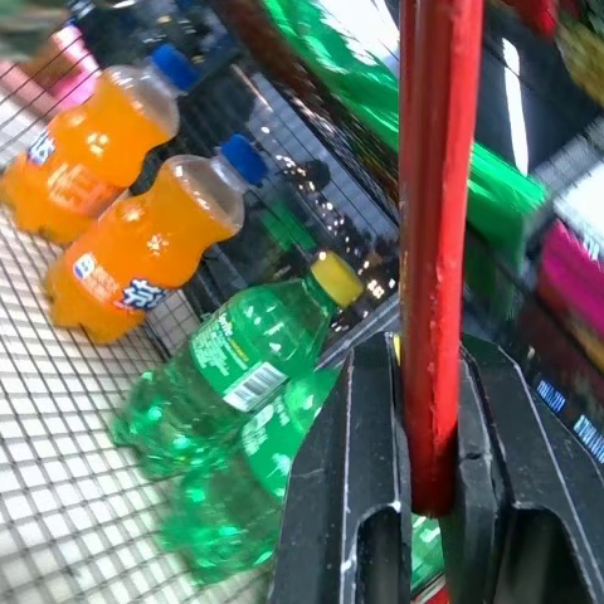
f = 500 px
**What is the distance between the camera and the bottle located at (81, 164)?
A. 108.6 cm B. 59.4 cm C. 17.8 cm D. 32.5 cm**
D. 32.5 cm

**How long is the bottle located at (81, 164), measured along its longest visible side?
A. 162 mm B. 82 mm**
A. 162 mm

